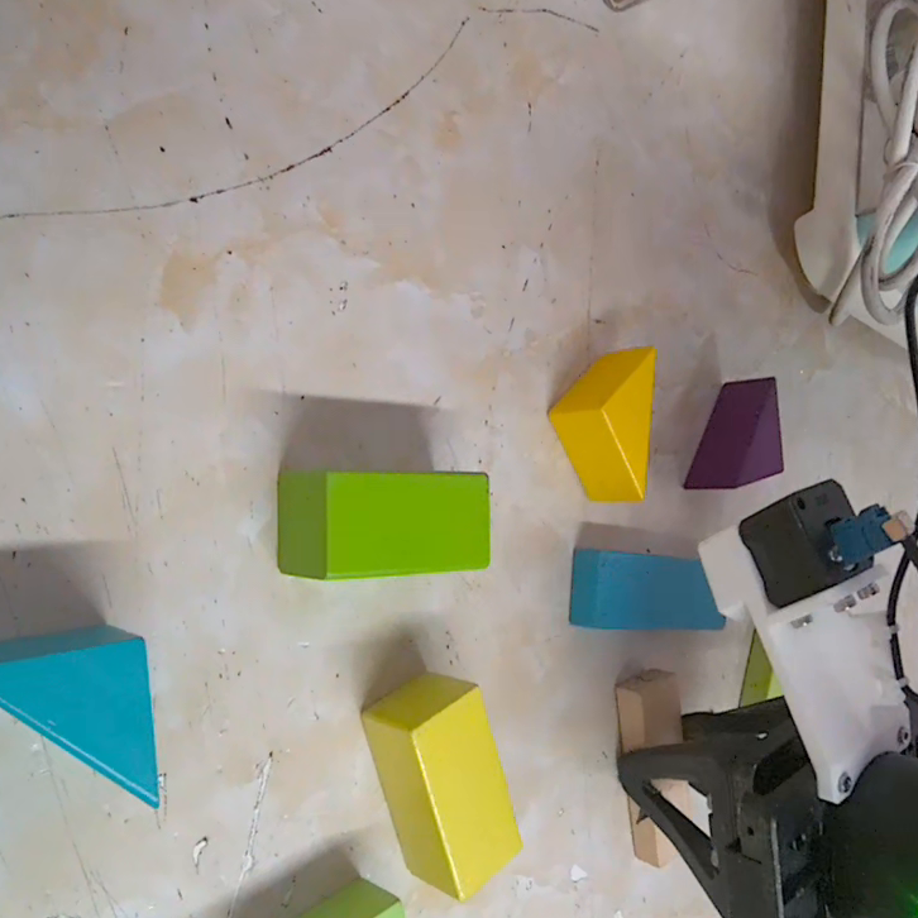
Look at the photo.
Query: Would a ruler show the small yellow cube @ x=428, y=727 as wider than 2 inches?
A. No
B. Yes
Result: A. No
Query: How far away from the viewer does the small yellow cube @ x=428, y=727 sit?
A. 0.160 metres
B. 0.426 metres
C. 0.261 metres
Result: C. 0.261 metres
